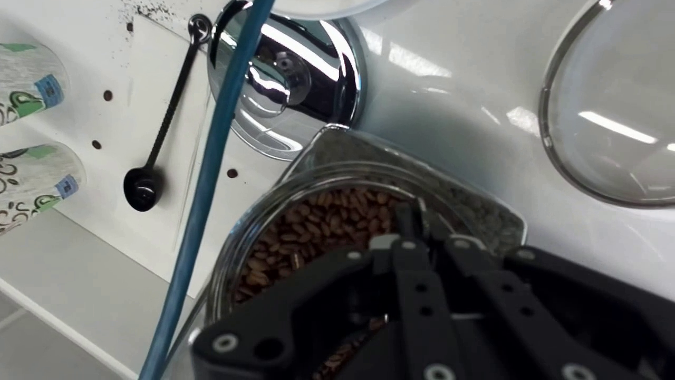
what depth is the black scoop near (171, 113) at
a. 146 mm
b. 343 mm
c. 224 mm
d. 96 mm
b.
How far from the camera would you say the shiny lid near (300, 95) is?
a. 289 mm
b. 1313 mm
c. 616 mm
d. 136 mm
a.
Give me the range from the camera to the surface at (411, 58).
a. 405 mm
b. 261 mm
b.
Find out if the surface at (643, 59) is farther than 90 mm from the camera
a. Yes
b. No
a.
How far is the surface at (364, 208) from where the picture was taken?
a. 25 mm
b. 51 mm
c. 102 mm
d. 205 mm
d.
Is the distance from the camera to the surface at (67, 17) smaller than the distance from the camera to the surface at (74, 242)?
a. Yes
b. No
a.
